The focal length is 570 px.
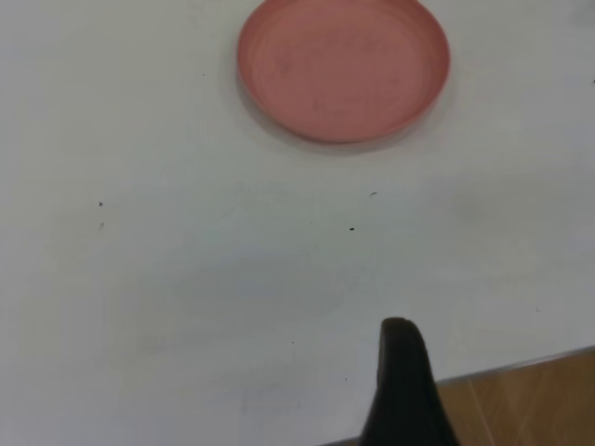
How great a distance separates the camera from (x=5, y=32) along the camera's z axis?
0.56m

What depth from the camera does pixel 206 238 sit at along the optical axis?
468 millimetres

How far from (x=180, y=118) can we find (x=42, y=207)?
0.463ft

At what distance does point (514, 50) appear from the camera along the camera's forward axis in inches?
22.12

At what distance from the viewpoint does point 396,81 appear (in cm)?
54.0

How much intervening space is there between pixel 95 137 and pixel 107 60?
8.8 centimetres

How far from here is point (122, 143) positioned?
50.9 cm

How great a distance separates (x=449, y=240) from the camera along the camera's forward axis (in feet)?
1.54

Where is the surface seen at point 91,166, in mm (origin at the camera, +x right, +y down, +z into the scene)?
(-184, -55, 497)

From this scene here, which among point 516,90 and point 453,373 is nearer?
point 453,373

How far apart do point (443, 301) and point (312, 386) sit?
12.2 cm

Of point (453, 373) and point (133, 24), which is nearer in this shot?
point (453, 373)

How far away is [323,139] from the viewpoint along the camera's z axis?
1.657 ft

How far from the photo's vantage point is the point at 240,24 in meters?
0.57

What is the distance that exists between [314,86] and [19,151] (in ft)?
0.88

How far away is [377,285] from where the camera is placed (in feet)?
1.48

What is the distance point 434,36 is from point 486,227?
199 millimetres

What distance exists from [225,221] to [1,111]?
0.24 metres

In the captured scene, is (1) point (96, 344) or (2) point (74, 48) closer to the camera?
(1) point (96, 344)

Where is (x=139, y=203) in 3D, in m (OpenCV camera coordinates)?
(-0.138, -0.022, 0.482)

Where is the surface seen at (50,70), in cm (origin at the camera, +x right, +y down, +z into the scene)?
(-23.9, -15.1, 54.4)
